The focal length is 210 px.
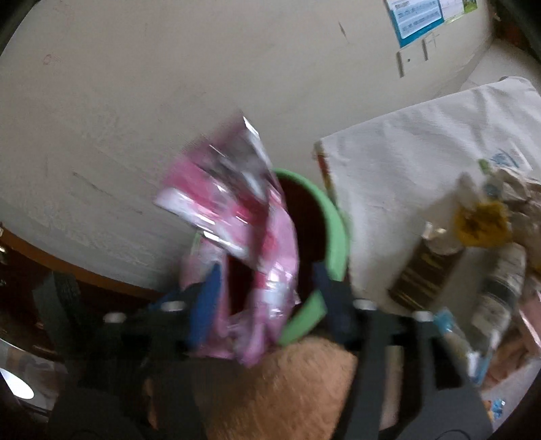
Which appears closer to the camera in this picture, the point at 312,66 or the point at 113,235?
the point at 312,66

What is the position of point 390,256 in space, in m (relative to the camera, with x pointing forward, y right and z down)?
(0.185, 0.123, 0.045)

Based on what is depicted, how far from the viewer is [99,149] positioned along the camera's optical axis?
266 millimetres

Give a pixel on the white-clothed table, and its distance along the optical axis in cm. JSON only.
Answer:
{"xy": [405, 162], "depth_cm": 21.2}

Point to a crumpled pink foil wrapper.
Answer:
[254,237]

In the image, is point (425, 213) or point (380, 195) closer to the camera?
point (425, 213)

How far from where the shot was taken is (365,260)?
19.8cm

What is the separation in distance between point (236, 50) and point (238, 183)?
0.290 m

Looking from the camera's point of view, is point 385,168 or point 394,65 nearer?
point 385,168

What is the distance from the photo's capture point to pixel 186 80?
0.269 metres

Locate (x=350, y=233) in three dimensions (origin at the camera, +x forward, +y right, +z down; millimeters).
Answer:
(218, 88, 23)

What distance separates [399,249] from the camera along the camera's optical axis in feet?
0.598

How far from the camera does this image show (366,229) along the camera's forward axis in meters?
0.211

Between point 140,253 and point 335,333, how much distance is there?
1.789 ft

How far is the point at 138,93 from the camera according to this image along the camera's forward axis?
24.5cm

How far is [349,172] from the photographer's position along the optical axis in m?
0.250

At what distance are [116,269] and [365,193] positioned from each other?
633 millimetres

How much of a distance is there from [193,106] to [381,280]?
371 millimetres

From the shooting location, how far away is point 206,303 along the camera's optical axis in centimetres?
8.5
